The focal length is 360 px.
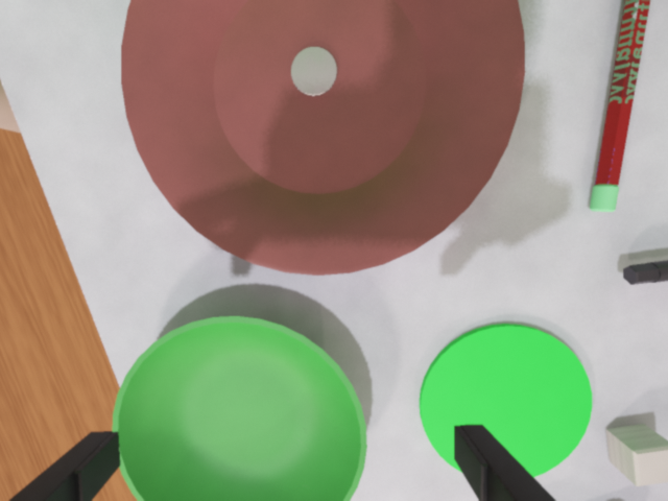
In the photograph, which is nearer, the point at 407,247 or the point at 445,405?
the point at 407,247

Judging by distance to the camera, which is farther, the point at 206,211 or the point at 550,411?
the point at 550,411

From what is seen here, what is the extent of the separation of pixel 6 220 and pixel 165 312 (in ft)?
3.002

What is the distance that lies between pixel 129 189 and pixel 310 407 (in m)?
0.152

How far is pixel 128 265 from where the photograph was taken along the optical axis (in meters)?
0.187

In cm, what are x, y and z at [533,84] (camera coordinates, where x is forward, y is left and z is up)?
(18.0, -9.6, 8.0)

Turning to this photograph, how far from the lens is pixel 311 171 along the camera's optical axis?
0.179 m

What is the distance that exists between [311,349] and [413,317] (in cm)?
6.0

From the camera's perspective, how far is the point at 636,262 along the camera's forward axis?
192 mm

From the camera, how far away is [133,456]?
0.586ft

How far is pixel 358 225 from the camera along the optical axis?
6.91 inches

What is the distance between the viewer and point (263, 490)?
7.76 inches

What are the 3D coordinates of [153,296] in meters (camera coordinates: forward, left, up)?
(0.190, 0.099, -0.025)

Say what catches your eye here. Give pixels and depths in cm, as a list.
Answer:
- cube (642, 454): 18.5 cm
- coin (313, 71): 17.1 cm
- plate (332, 148): 17.8 cm
- coaster (508, 395): 19.6 cm
- bowl (239, 418): 19.5 cm
- pencil (620, 104): 17.3 cm

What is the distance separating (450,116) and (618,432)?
18.7 centimetres

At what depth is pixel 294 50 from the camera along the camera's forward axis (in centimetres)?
17.2

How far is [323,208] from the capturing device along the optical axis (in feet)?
0.585
